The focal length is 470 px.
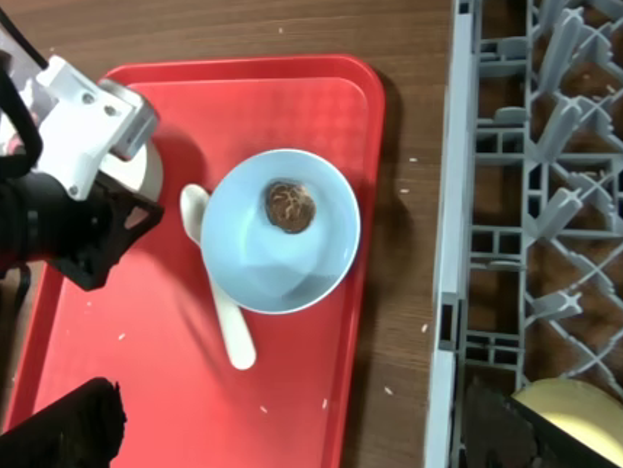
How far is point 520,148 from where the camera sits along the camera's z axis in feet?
1.095

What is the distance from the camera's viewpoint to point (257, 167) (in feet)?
1.164

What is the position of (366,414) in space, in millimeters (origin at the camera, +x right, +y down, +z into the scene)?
(39, 128, 337)

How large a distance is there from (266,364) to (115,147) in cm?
19.2

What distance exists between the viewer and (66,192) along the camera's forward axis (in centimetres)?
28.1

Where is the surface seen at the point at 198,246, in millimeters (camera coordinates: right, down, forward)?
(-97, 11, 400)

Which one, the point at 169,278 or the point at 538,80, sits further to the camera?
the point at 169,278

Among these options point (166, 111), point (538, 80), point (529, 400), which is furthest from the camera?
point (166, 111)

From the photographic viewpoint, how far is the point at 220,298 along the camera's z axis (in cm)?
37.5

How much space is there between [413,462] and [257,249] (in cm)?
19.0

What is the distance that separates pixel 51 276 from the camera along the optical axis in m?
0.428

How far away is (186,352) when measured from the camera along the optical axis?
38.3cm

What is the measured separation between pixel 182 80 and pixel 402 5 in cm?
21.0

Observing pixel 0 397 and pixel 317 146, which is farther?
pixel 0 397

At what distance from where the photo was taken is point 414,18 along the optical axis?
391 millimetres

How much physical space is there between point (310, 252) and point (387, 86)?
0.488 feet

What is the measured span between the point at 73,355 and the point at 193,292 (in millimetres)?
132

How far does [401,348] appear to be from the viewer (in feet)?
1.115

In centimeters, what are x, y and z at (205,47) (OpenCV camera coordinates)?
(-10.2, -17.9, 44.6)

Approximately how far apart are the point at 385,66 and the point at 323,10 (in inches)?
3.30

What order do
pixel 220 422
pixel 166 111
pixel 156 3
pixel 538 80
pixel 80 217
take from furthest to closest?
pixel 156 3 > pixel 166 111 > pixel 220 422 > pixel 538 80 > pixel 80 217

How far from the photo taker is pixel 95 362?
0.406 m
